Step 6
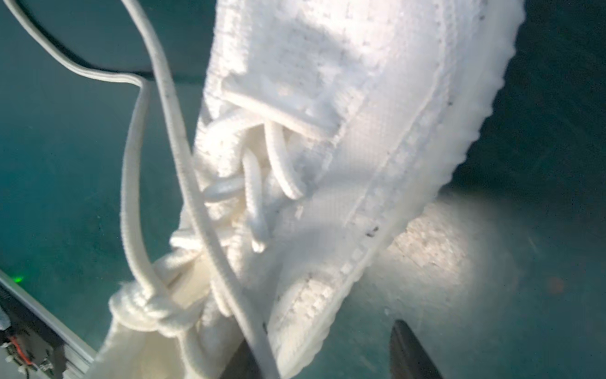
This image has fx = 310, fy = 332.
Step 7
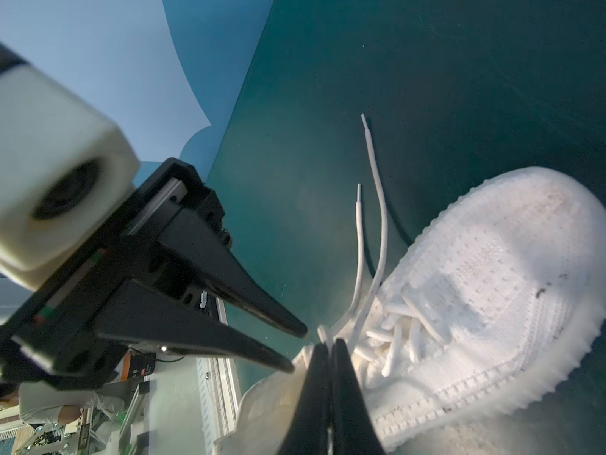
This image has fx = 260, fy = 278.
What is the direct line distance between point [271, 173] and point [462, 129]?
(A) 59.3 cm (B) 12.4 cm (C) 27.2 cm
(C) 27.2 cm
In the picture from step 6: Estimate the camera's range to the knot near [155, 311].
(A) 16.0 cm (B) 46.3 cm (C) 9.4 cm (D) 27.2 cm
(C) 9.4 cm
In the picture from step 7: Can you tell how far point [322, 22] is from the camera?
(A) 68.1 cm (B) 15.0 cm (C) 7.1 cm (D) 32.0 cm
(D) 32.0 cm
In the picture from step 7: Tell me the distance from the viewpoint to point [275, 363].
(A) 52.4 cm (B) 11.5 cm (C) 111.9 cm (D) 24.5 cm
(B) 11.5 cm
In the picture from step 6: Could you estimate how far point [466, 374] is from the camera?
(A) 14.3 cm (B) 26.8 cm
(A) 14.3 cm
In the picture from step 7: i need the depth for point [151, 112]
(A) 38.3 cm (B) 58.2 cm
(B) 58.2 cm
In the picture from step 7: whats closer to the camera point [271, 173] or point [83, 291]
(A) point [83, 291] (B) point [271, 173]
(A) point [83, 291]
